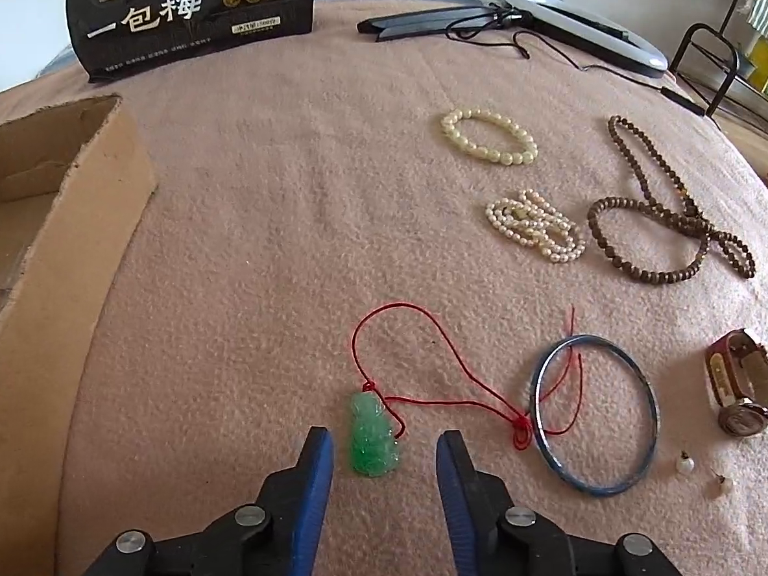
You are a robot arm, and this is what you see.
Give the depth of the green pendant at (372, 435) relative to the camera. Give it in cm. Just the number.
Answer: 13.6
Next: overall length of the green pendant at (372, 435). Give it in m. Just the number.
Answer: 0.030
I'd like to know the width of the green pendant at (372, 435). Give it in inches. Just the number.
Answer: 0.6
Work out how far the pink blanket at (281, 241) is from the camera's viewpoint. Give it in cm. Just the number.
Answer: 17.7
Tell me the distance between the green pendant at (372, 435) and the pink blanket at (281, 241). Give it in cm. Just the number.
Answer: 9.8
